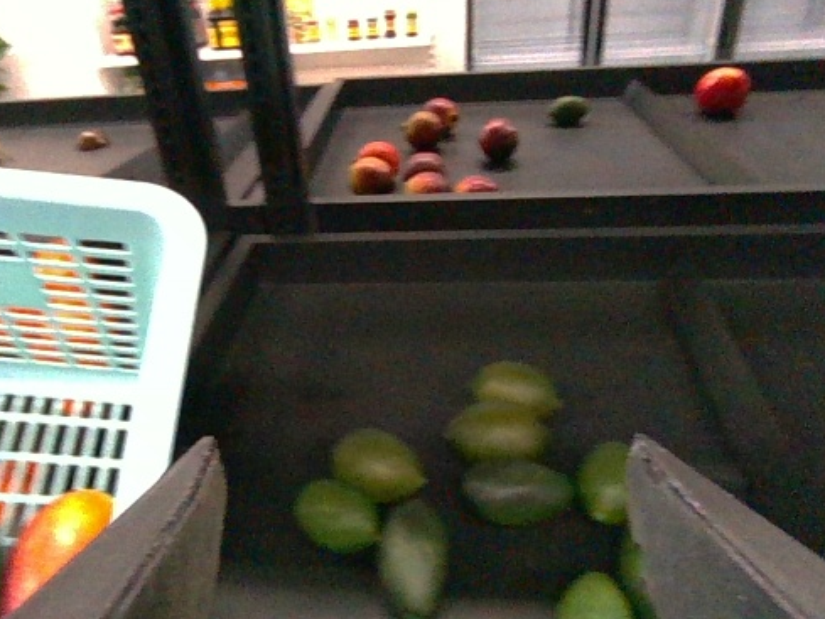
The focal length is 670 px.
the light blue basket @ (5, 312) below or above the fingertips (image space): above
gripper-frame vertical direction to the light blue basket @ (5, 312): down
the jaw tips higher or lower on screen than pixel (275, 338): lower
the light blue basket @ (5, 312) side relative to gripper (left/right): left
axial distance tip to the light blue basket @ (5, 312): 0.290 m
